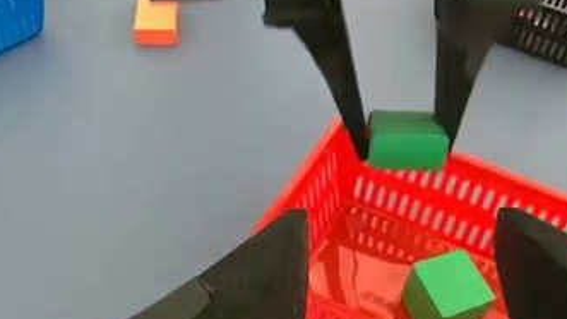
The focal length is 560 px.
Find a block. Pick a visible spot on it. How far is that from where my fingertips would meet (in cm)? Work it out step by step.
Where the fingertips would meet: pixel (401, 229), depth ≈ 10.9 cm
Block: pixel (406, 139), depth ≈ 23.2 cm
Forward = object depth - fingertip depth = 23.2 - 10.9 = 12.3 cm
Right of the fingertips ≈ 1.4 cm
Down from the fingertips ≈ -1.7 cm
Straight-line distance = √(forward² + right² + down²) = √(12.3² + 1.4² + (-1.7)²) = 12.5 cm
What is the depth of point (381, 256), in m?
0.300
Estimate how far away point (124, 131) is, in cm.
34.7
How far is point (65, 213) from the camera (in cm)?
29.7
